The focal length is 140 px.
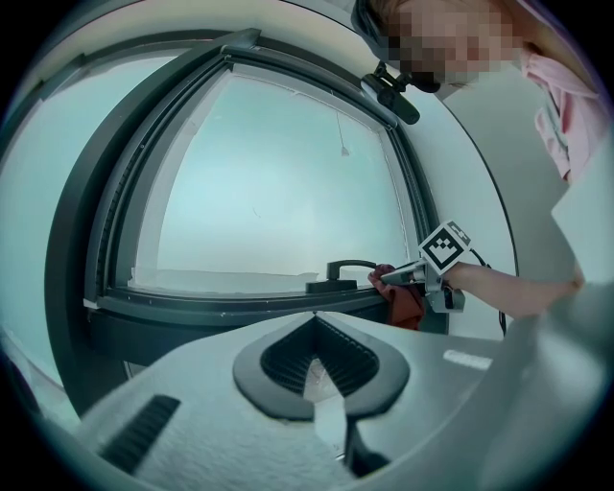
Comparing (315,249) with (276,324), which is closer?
(276,324)

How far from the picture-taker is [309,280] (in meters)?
0.293

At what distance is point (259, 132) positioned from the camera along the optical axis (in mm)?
308

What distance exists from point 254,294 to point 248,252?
0.077 meters

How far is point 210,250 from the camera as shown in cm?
22.2

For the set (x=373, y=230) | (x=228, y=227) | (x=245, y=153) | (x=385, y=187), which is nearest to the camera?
(x=228, y=227)

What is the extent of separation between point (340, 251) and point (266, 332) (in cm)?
28.5

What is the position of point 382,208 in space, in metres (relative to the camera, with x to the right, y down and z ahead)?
(0.248, -0.124, 0.462)

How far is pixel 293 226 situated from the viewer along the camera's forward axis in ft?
0.988

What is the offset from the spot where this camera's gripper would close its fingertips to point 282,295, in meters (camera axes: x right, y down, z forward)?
(-0.053, 0.030, 0.114)

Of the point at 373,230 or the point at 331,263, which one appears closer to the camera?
the point at 331,263

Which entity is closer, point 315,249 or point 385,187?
point 315,249

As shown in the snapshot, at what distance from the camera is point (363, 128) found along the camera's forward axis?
546mm

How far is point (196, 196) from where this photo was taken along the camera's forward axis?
0.223 m

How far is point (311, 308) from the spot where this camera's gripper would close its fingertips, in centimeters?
11.0

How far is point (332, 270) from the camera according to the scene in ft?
0.929

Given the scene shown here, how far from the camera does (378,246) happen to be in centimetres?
41.2

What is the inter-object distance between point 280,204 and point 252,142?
0.591ft

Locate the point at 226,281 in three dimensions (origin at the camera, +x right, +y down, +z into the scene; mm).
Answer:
(-144, 64, 225)

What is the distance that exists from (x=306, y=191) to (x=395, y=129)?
67.5cm

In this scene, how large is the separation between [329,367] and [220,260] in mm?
230

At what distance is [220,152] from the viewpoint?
255mm

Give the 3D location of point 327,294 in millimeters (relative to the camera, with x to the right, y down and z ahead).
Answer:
(30, 89, 245)

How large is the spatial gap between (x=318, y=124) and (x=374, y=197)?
0.319 metres

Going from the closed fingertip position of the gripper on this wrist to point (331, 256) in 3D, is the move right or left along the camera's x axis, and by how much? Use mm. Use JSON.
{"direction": "right", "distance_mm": 40}

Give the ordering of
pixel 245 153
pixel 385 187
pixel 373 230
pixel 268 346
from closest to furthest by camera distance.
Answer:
1. pixel 268 346
2. pixel 245 153
3. pixel 373 230
4. pixel 385 187

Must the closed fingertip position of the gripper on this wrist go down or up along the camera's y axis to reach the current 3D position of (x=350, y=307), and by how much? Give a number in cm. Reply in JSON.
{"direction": "down", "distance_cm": 5.6}
